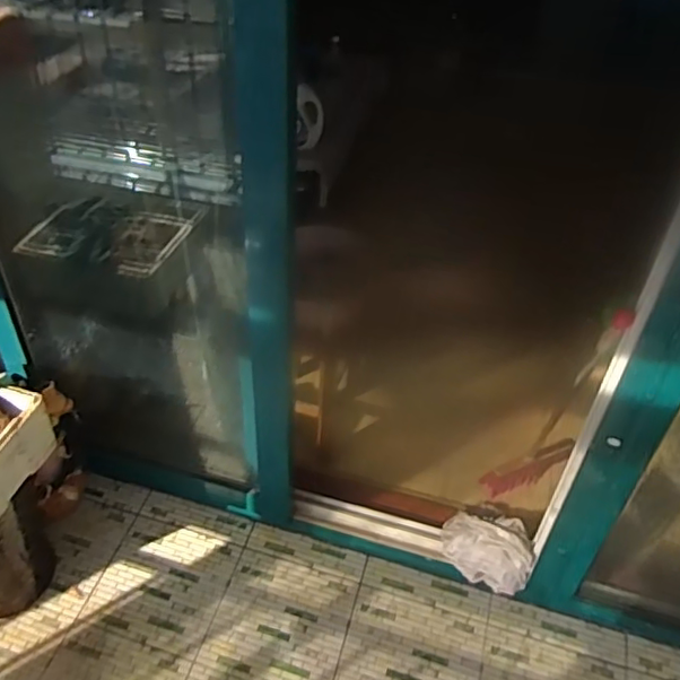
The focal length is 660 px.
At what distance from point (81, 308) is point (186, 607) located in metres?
0.808

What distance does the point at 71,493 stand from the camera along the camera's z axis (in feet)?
5.271

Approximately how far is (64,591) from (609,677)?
1.263m

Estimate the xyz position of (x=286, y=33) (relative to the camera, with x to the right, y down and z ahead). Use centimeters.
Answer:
(-7.6, -42.1, 90.6)

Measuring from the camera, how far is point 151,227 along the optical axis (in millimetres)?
1771

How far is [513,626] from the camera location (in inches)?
61.76

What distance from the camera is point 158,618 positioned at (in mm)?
1520

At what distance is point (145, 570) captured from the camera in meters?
1.605

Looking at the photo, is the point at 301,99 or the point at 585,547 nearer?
the point at 585,547

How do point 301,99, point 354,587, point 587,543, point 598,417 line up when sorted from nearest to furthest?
point 598,417, point 587,543, point 354,587, point 301,99

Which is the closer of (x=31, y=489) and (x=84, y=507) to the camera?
(x=31, y=489)

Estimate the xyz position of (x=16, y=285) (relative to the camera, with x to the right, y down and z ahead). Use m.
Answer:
(-0.869, -0.146, 1.704)

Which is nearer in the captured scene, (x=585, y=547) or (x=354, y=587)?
(x=585, y=547)

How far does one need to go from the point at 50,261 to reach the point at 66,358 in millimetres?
292

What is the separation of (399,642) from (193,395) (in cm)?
96.2

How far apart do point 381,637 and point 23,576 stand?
84.5 centimetres

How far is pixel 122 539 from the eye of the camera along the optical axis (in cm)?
166.6

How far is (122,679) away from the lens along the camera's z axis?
4.632 feet

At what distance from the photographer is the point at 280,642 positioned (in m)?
1.497

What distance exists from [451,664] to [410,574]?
21.8cm

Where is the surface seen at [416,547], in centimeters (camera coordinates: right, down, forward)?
(18.3, 51.3, 164.7)

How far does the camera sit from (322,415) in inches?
73.38

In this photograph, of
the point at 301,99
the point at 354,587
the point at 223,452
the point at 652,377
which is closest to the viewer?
the point at 652,377
